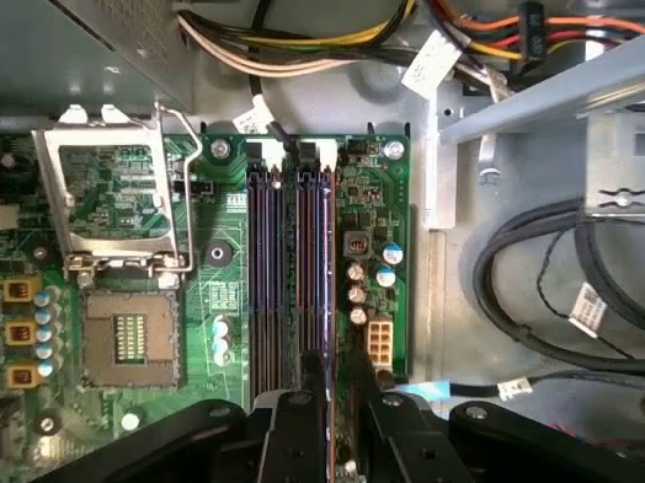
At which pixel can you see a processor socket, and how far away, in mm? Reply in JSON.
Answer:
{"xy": [129, 329], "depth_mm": 202}

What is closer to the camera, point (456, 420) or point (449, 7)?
point (456, 420)

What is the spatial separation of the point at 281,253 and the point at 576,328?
0.140 m

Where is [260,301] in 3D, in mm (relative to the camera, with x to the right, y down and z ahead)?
(-26, 25, 200)

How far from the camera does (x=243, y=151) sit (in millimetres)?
200

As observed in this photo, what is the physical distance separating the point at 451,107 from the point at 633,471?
0.515 feet

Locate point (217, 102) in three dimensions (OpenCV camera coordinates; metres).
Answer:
(-0.045, -0.060, 0.206)

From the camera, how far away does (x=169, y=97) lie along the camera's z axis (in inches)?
6.57

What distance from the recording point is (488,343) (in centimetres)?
22.7

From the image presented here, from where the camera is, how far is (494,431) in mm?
101

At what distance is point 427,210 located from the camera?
21.5 centimetres

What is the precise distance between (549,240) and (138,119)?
183 mm

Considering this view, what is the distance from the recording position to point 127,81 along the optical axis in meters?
0.143

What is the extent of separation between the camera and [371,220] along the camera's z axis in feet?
0.672

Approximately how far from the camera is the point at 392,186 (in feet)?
0.673

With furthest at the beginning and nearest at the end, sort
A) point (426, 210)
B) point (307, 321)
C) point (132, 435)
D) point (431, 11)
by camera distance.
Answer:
1. point (426, 210)
2. point (307, 321)
3. point (431, 11)
4. point (132, 435)

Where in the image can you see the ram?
[334,450]

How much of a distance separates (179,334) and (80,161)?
0.082m

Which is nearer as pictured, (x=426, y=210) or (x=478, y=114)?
(x=478, y=114)
